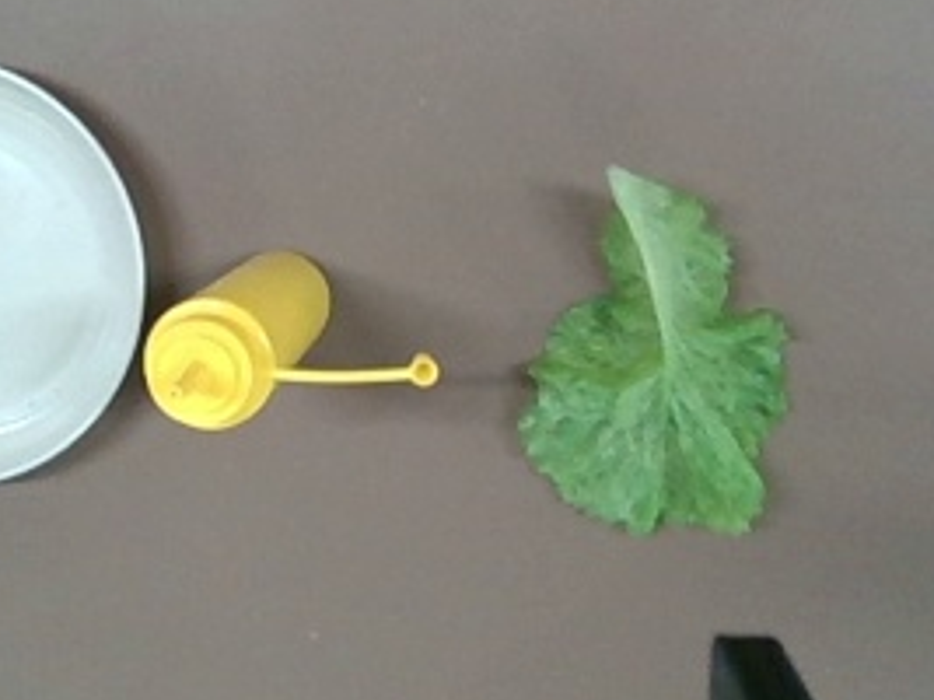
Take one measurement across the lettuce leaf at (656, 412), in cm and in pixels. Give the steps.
Physical span ≈ 13.8 cm
Opposite edges: (613, 521), (727, 238)
Span in pixels = √((727 - 613)² + (521 - 238)²) = 305 px
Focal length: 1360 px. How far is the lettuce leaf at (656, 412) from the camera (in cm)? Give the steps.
Distance = focal length × physical span / span in pixels = 1360 × 13.8 / 305 = 61.5 cm
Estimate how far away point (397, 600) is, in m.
0.631
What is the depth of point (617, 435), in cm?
60.0
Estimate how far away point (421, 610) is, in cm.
63.1
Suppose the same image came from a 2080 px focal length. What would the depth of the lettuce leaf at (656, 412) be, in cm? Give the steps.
Distance = focal length × physical span / span in pixels = 2080 × 13.8 / 305 = 94.1 cm
